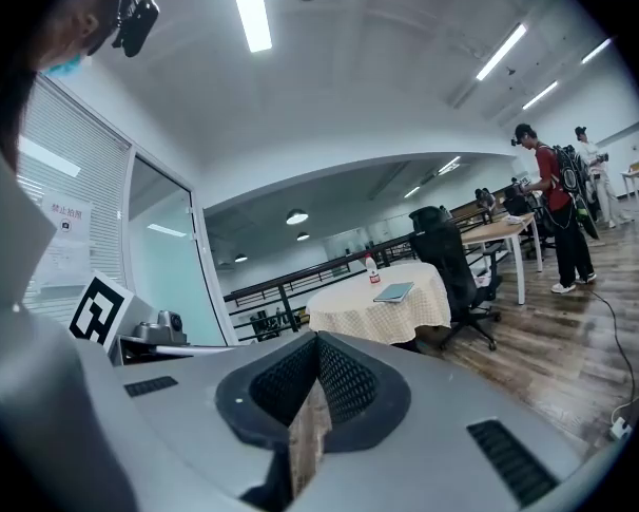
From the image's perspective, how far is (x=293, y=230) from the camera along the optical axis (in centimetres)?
591.9

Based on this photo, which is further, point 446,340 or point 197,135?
point 197,135

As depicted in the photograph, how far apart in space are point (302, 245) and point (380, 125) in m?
4.607

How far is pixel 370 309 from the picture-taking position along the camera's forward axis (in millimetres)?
728

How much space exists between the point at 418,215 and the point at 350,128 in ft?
5.909

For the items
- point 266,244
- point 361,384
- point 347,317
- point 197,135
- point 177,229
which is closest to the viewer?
point 361,384

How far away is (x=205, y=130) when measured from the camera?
171.1cm

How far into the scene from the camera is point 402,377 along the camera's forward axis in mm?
51

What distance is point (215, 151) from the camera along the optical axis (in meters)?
1.765

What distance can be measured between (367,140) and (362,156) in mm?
315

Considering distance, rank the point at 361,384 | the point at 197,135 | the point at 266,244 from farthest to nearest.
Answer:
the point at 266,244, the point at 197,135, the point at 361,384

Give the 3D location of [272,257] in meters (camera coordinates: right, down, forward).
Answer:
(-1.767, 0.043, 5.848)

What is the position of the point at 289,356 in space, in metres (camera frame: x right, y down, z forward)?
(-0.017, 0.057, 0.081)

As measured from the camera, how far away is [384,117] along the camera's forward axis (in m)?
1.945

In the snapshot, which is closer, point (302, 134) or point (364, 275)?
point (364, 275)

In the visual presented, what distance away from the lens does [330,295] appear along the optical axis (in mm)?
1227

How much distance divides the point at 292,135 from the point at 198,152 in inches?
55.78

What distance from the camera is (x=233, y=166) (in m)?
1.784

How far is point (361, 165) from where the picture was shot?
1.993 meters

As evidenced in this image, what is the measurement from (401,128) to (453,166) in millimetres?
3625

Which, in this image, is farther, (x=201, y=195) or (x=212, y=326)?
(x=201, y=195)

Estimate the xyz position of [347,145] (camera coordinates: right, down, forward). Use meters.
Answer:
(0.385, -1.506, 1.887)

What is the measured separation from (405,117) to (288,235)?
498.6 centimetres
